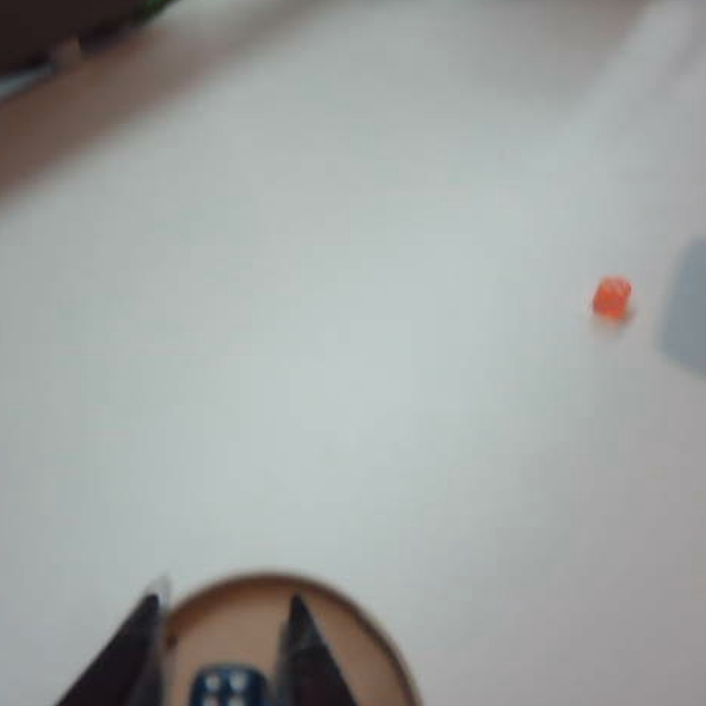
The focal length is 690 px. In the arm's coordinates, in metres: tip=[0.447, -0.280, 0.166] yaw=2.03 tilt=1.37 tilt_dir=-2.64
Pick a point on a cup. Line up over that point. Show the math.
Cup: pixel (361, 631)
Where the gripper would land: (250, 685)
Error right in the picture ≈ 0.018 m
Error up in the picture ≈ 0.011 m
Picture right, in the arm's axes = (cos(yaw), sin(yaw)) = (cos(2.03), sin(2.03)) = (-0.443, 0.896)
Picture up, in the arm's axes = (-sin(yaw), cos(yaw)) = (-0.896, -0.443)
Move = error right * picture right + error up * picture up = 0.018 * (-0.443, 0.896) + 0.011 * (-0.896, -0.443) = (-0.018, 0.011) m
Goal = tip + move = (0.447, -0.280) + (-0.018, 0.011) = (0.429, -0.269) m
Length of the move = sqrt((-0.018)^2 + 0.011^2) = 0.021 m
Lined up to begin with (within 0.02 m)? 0.021 >= 0.02, so no
